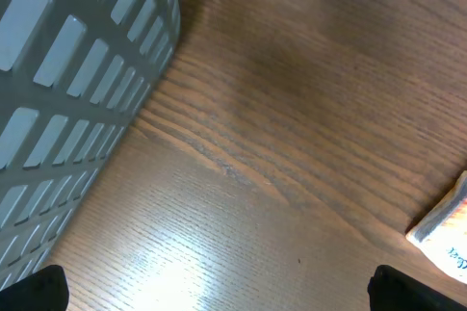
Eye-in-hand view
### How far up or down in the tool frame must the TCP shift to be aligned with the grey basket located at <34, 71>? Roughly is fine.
The up/down move of the end effector in its own frame that lines it up with the grey basket located at <34, 71> is 0.06 m up.

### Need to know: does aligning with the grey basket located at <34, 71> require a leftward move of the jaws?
yes

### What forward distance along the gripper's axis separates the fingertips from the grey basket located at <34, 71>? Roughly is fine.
Only counting the approach direction, the grey basket located at <34, 71> is forward of the fingertip plane by 0.04 m.

